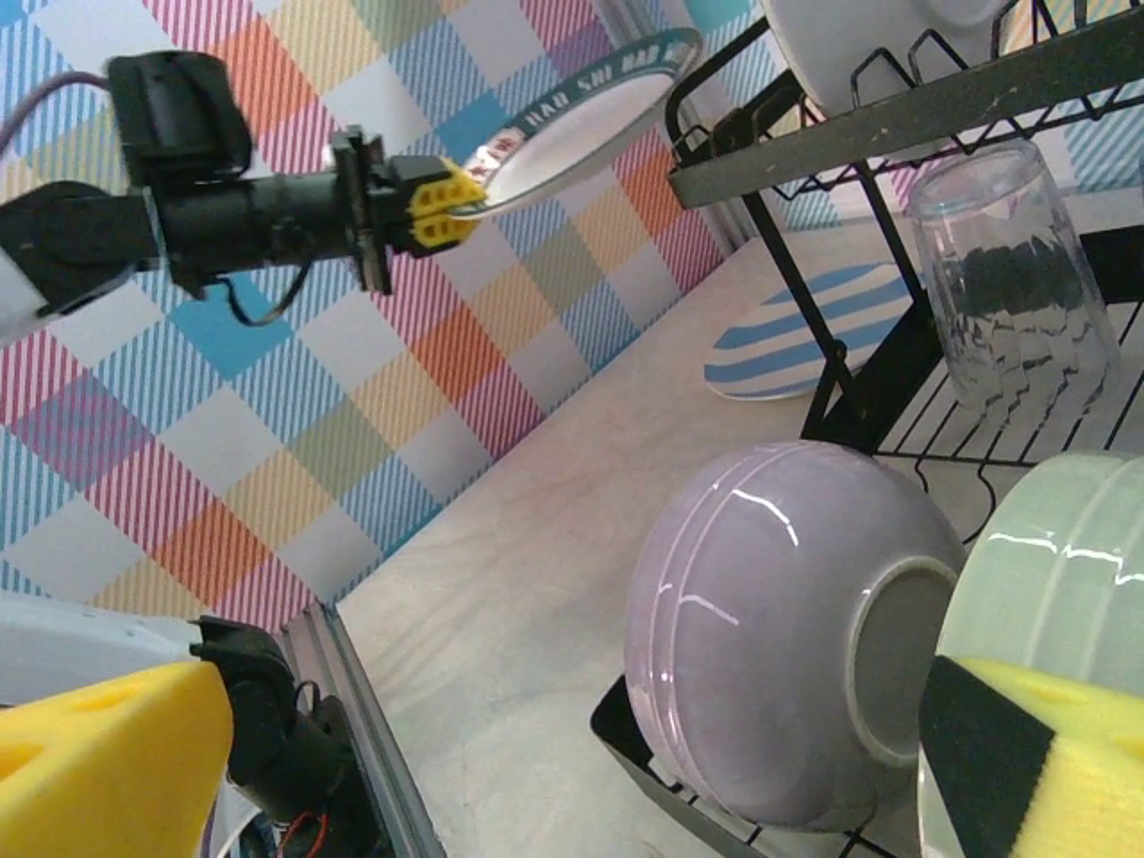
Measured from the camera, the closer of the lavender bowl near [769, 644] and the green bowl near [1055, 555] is the green bowl.
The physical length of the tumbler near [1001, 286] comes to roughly 145 millimeters.
